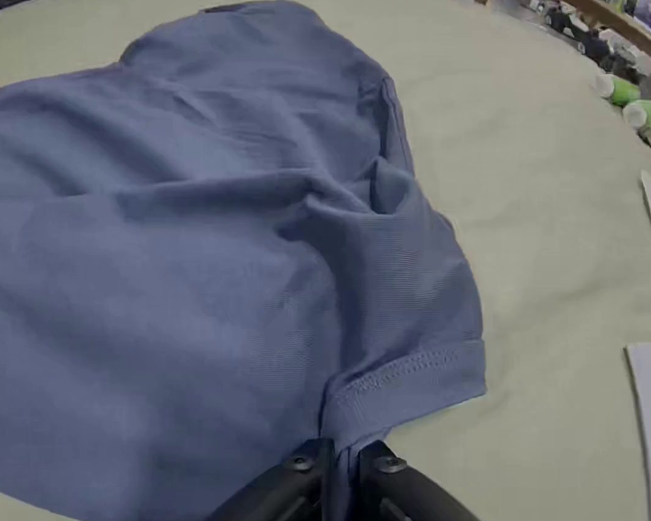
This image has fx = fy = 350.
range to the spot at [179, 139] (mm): 162
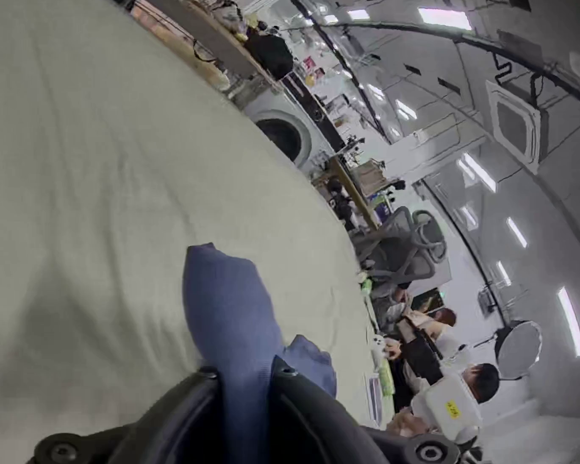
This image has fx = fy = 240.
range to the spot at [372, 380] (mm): 731
